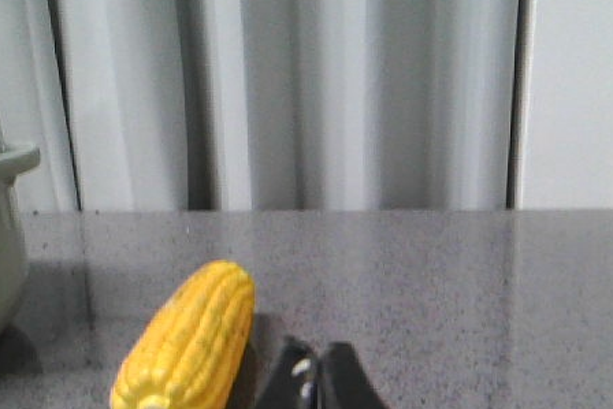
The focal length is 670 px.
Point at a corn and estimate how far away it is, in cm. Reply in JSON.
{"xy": [175, 378], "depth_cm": 28.4}
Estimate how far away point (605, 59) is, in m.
0.639
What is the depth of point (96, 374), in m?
0.378
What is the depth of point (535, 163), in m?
0.672
